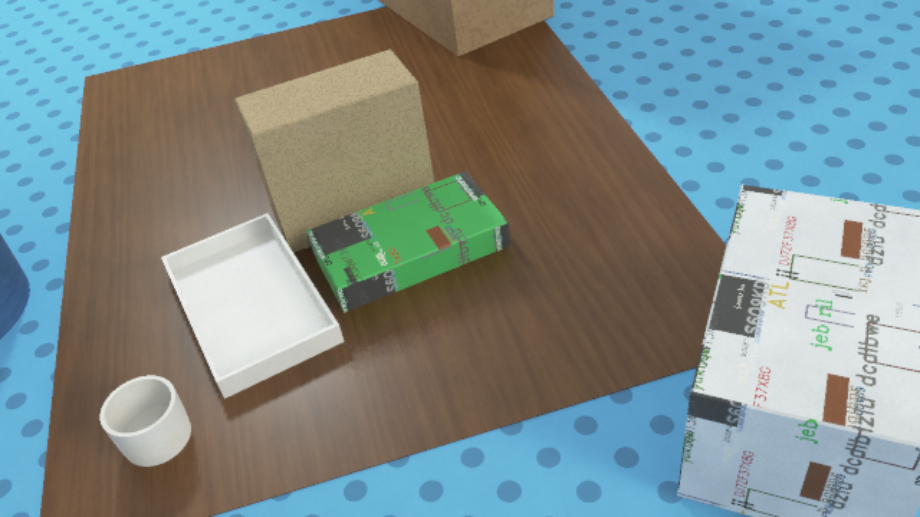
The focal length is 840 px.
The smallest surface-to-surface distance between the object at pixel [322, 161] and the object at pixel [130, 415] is 10.1 centimetres.
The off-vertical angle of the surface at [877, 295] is 90 degrees.
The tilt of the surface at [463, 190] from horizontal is 0 degrees.
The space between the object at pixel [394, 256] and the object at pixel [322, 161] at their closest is 0.4 centimetres.
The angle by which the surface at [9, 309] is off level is 88 degrees.
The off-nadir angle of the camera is 47 degrees.
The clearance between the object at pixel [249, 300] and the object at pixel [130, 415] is 1.6 centimetres.
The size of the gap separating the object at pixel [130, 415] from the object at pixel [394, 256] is 8.3 centimetres.
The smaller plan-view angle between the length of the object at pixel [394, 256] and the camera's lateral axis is 25 degrees.
